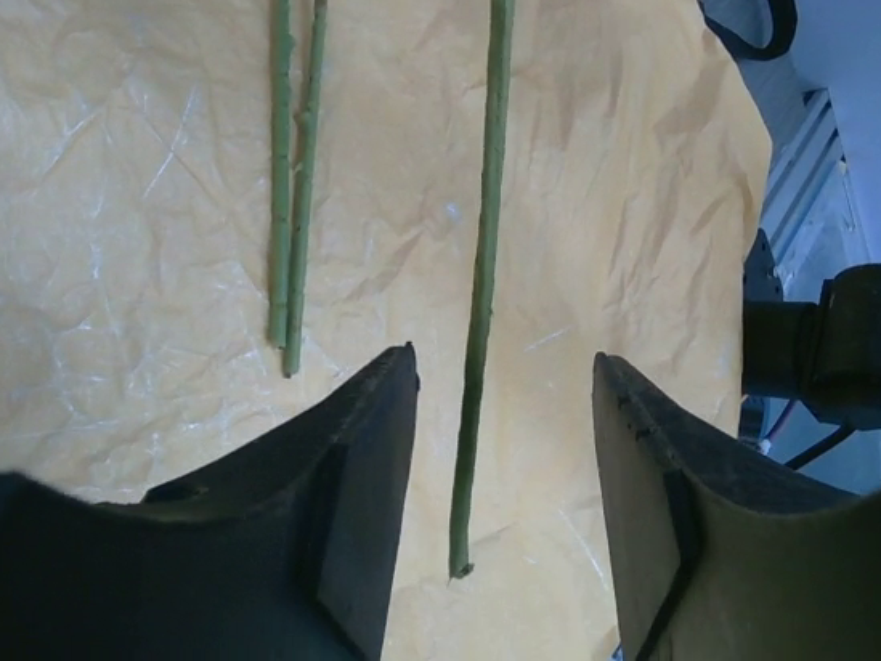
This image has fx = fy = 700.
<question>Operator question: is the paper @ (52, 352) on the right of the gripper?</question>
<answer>No</answer>
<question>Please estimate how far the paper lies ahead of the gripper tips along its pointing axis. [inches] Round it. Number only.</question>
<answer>1</answer>
